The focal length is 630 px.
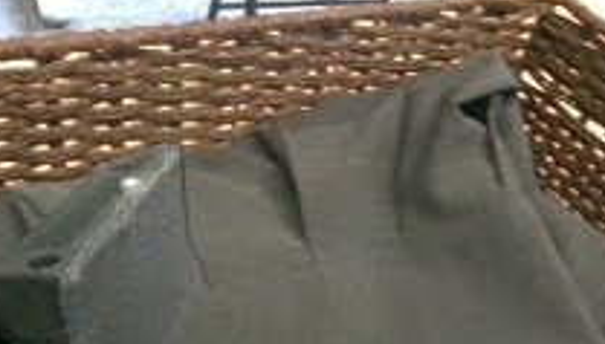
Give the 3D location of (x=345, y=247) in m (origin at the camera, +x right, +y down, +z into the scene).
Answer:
(0.019, 0.032, 0.267)

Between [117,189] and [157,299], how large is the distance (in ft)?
0.054

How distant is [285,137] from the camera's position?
299 mm

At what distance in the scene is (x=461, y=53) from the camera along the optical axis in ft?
1.141

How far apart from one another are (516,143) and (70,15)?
4.730 ft

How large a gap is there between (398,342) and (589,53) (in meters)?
0.201

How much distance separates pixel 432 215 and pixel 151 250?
0.655 ft

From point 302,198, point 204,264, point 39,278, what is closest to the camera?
point 39,278

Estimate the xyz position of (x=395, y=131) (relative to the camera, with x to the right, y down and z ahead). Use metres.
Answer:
(0.045, -0.020, 0.301)

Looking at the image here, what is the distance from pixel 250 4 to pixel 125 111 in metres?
0.899

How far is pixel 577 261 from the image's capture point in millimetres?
265

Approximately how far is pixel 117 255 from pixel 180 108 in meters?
0.218

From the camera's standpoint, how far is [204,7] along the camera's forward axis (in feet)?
5.451

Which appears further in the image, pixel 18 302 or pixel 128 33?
pixel 128 33

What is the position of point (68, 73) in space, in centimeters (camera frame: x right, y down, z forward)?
(-9.0, -3.8, 25.2)

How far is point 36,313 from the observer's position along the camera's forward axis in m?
0.068

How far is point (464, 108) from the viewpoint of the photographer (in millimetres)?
290

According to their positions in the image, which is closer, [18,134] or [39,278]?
[39,278]

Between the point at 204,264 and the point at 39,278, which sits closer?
the point at 39,278

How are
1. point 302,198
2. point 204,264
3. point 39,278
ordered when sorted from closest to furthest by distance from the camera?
1. point 39,278
2. point 204,264
3. point 302,198

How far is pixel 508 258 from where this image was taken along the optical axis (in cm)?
25.8

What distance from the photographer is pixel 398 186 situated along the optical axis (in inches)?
11.15

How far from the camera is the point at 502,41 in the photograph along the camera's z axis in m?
0.355
